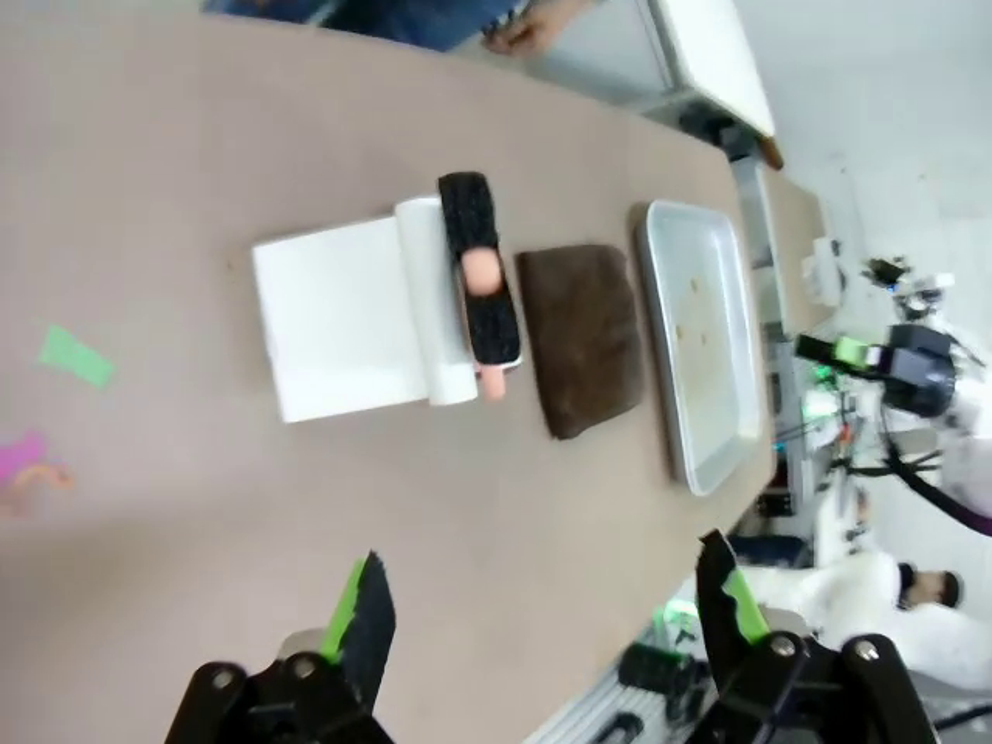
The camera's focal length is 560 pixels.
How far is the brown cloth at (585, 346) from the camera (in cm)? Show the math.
Real span ≈ 16.2 cm
Endpoints: (570, 247), (597, 423)
Apparent span = √((597 − 570)² + (423 − 247)²) = 178 px
Depth = focal length × real span ÷ apparent span = 560 × 16.2 ÷ 178 = 51.0 cm
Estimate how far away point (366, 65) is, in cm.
35.7
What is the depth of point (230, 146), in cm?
28.5
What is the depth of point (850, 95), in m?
2.594
